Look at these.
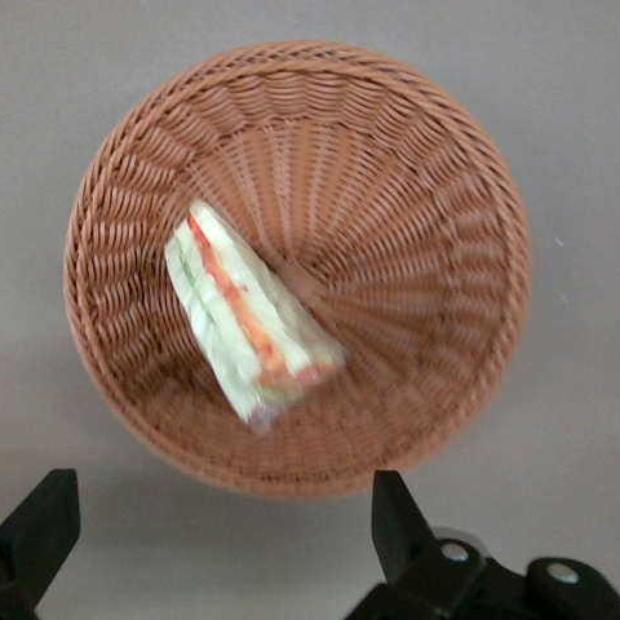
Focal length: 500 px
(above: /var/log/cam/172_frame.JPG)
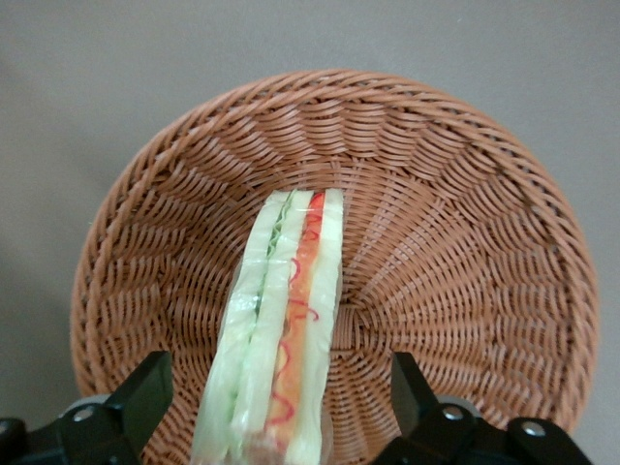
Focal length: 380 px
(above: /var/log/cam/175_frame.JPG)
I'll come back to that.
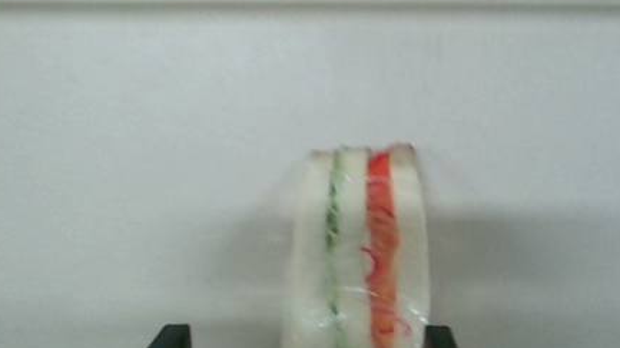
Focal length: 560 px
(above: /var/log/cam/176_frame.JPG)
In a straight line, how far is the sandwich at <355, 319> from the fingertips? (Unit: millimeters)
45 millimeters.
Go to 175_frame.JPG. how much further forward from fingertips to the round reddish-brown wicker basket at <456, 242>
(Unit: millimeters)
86 millimeters.
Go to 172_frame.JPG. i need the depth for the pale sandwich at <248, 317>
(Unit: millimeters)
270 millimeters.
